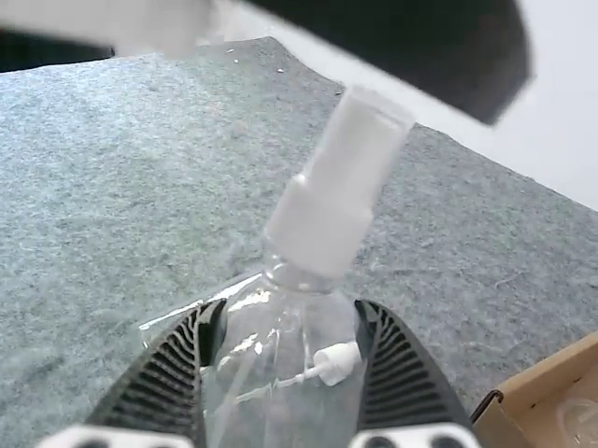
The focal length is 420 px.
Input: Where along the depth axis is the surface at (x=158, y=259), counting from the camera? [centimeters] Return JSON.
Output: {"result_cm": 29.3}
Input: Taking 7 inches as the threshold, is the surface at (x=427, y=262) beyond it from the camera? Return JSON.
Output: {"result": true}
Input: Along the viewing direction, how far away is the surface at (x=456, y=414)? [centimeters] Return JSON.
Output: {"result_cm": 8.0}
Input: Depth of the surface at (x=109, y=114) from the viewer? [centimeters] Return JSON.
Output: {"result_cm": 43.3}
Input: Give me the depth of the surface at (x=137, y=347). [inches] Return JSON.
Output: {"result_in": 9.5}
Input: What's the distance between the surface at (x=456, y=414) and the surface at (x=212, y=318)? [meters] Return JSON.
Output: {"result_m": 0.065}
